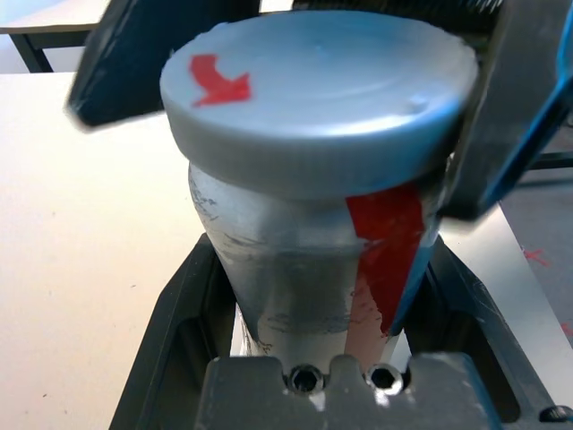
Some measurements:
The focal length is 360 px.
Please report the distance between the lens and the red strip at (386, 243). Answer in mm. The red strip at (386, 243) appears at a camera distance of 67 millimetres.
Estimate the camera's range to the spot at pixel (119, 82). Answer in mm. From the lens, the spot at pixel (119, 82) is about 93 millimetres away.
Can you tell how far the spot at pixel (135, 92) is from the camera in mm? Relative to the camera, the spot at pixel (135, 92) sits at a depth of 97 millimetres.
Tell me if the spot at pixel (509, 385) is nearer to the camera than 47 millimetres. no
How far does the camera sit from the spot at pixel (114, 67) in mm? As far as I can tell, the spot at pixel (114, 67) is 90 millimetres from the camera.
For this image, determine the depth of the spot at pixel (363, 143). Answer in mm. In this image, the depth of the spot at pixel (363, 143) is roughly 53 millimetres.
